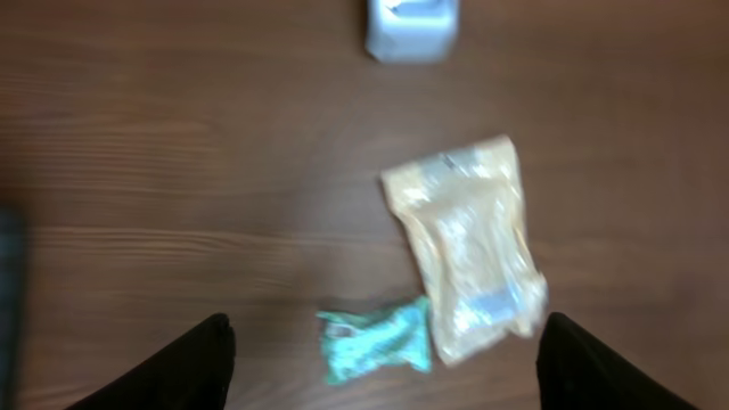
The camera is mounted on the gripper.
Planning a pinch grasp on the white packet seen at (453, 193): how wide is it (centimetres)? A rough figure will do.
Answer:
The width across the white packet seen at (453, 193) works out to 13 cm.
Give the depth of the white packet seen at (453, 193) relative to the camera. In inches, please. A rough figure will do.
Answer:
The white packet seen at (453, 193) lies at roughly 17 in from the camera.
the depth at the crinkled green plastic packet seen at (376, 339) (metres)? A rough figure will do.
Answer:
Seen from the camera, the crinkled green plastic packet seen at (376, 339) lies at a depth of 0.40 m.
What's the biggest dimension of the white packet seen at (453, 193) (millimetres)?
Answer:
The longest side of the white packet seen at (453, 193) is approximately 226 mm.
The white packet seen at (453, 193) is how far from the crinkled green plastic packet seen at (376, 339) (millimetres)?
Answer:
A straight line from the crinkled green plastic packet seen at (376, 339) to the white packet seen at (453, 193) would be 185 mm long.
